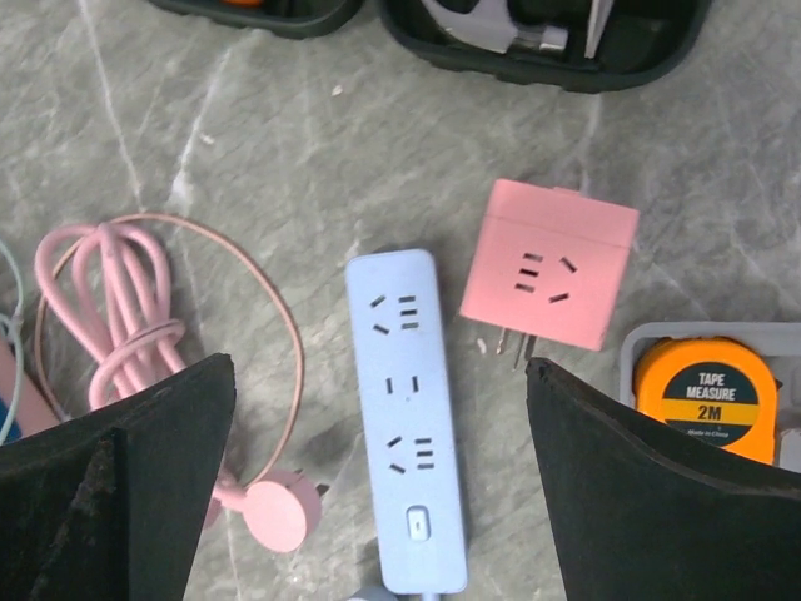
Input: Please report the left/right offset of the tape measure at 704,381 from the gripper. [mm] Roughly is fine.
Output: right: 144
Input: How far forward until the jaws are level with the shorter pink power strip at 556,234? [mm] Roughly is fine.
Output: 78
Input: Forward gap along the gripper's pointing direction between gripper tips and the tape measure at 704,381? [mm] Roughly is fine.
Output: 47
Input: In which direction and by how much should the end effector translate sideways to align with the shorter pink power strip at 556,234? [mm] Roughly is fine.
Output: right: 68
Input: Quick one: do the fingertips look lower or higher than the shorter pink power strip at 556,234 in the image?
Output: lower
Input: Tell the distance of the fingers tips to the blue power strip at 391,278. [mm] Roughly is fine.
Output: 116
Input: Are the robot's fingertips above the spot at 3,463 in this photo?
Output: yes
